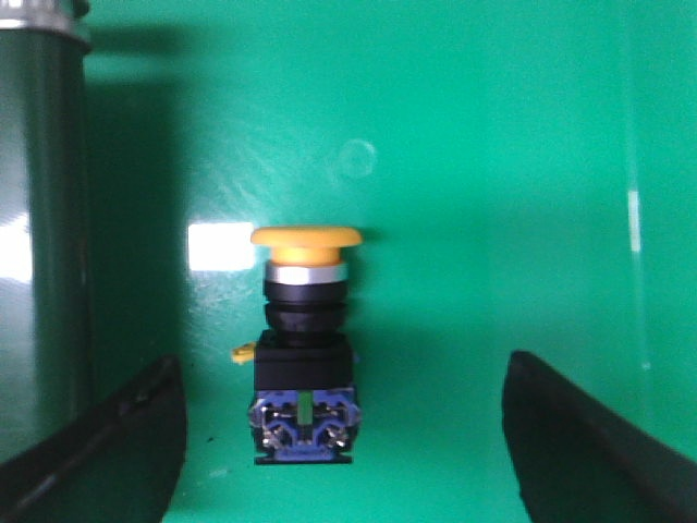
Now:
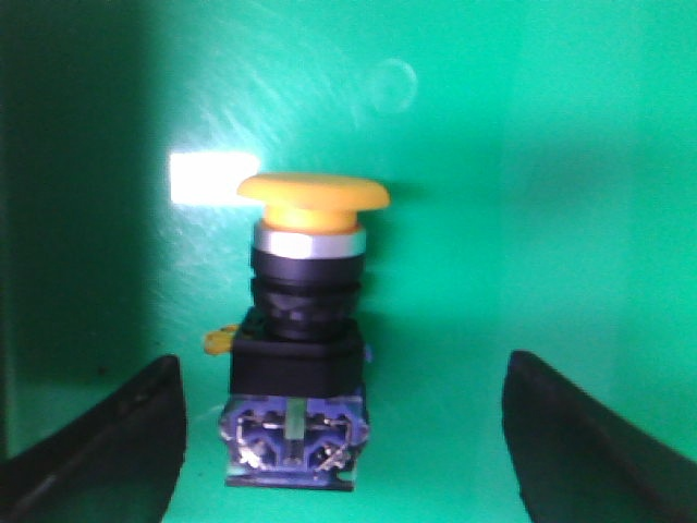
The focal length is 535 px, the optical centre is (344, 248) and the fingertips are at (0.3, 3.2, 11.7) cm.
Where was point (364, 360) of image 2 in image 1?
[353, 360]
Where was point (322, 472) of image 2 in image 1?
[328, 449]
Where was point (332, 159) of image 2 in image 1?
[317, 214]
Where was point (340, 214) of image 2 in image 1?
[327, 250]
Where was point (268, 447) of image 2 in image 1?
[285, 432]
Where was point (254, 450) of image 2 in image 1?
[275, 435]
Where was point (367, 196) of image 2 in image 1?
[346, 237]
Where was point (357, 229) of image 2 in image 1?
[341, 261]
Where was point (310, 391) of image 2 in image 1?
[314, 384]
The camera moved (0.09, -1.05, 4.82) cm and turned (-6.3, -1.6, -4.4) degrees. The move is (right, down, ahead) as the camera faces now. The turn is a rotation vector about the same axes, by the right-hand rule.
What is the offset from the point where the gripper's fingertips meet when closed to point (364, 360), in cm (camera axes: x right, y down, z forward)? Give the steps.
In image 1: (353, 360)
Lens distortion: small
Corrected for the turn = (353, 360) rotated by (6.3, 1.6, 4.4) degrees = (361, 301)
Disparity in y = 301 - 360 = -59 px
Pixels from centre = 301 - 248 = 53 px
Depth = (focal length · move down - pixels from centre · move ahead) / disparity = (535 · (-1.05) - 53 · 4.82) / (-59) = (-561.75 - 255.46) / (-59) = -817.21 / (-59) = 13.9 cm
Right of the camera = (x - centre x) · depth / focal length = (364 - 344) · 13.9 / 535 = 0.5 cm
Down from the camera = (y - centre y) · depth / focal length = (360 - 248) · 13.9 / 535 = 2.9 cm
Offset = (right, down, depth) - fingertips = (0.5, 2.9, 13.9) - (0.3, 3.2, 11.7) = (0.2, -0.3, 2.2) cm
Between the fingers? no
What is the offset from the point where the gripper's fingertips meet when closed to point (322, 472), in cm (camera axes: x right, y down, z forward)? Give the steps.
In image 1: (328, 449)
Lens distortion: small
Corrected for the turn = (328, 449) rotated by (6.3, 1.6, 4.4) degrees = (331, 383)
Disparity in y = 383 - 472 = -89 px
Pixels from centre = 383 - 248 = 135 px
Depth = (focal length · move down - pixels from centre · move ahead) / disparity = (535 · (-1.05) - 135 · 4.82) / (-89) = (-561.75 - 650.7) / (-89) = -1212.45 / (-89) = 13.6 cm
Right of the camera = (x - centre x) · depth / focal length = (322 - 344) · 13.6 / 535 = -0.6 cm
Down from the camera = (y - centre y) · depth / focal length = (472 - 248) · 13.6 / 535 = 5.7 cm
Offset = (right, down, depth) - fingertips = (-0.6, 5.7, 13.6) - (0.3, 3.2, 11.7) = (-0.9, 2.5, 1.9) cm
Between the fingers? no
